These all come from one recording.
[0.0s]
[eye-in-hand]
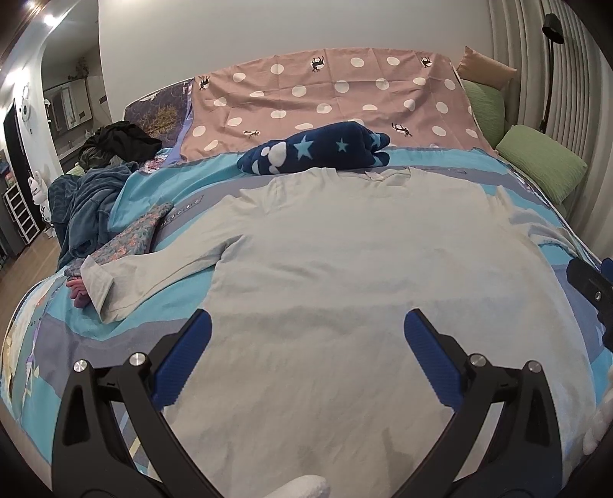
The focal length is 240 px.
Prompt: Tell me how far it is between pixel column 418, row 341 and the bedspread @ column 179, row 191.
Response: My estimate is 71.6 cm.

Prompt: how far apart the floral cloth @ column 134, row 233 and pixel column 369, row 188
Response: Close to 50.5 cm.

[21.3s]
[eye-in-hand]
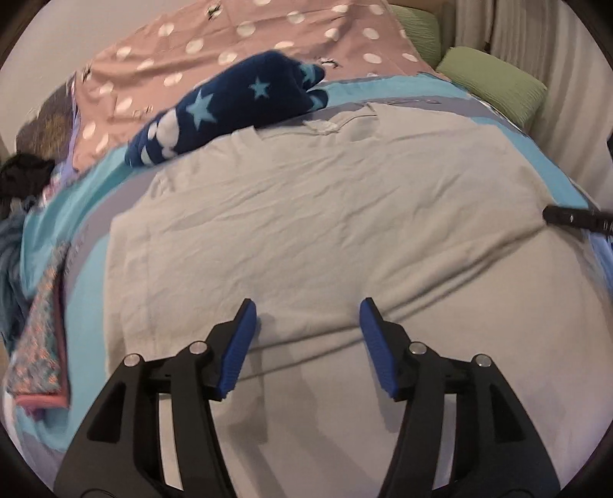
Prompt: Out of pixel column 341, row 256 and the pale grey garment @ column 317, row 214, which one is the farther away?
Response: It's the pale grey garment @ column 317, row 214.

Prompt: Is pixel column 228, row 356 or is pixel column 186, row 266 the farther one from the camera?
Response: Farther: pixel column 186, row 266

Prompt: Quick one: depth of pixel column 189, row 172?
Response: The depth is 21.2 cm.

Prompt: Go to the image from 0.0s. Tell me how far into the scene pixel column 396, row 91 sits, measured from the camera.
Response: That's 89.7 cm.

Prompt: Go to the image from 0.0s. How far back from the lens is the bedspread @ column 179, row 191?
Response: About 62.8 cm.

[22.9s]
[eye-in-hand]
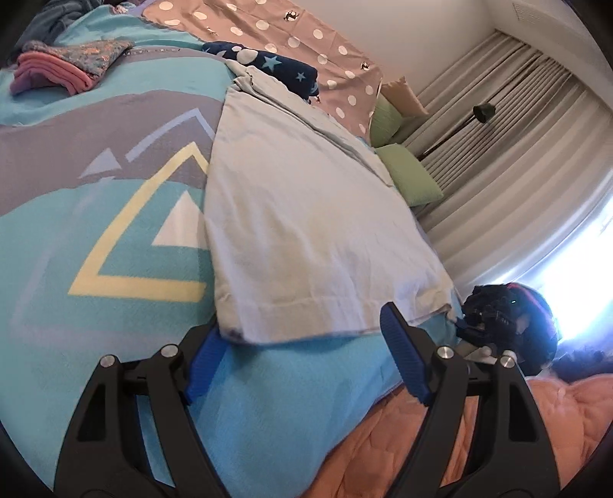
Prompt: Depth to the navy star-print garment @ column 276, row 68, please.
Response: Maybe 51.0 cm.

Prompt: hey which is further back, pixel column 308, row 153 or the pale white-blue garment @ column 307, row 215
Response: Pixel column 308, row 153 is farther.

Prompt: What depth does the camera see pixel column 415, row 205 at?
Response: Roughly 130.8 cm.

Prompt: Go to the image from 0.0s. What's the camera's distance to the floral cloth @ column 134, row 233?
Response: It's about 43.3 cm away.

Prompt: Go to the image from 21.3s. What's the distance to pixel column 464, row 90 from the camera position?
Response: It's about 49.5 cm away.

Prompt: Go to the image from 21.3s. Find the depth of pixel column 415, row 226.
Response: Estimated at 14.6 cm.

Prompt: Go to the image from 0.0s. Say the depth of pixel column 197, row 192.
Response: 55.6 cm.

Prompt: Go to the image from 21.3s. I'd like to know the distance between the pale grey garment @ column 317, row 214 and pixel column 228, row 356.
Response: Around 11.2 cm, point to point.

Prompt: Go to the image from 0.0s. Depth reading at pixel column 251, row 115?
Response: 92.5 cm, roughly.

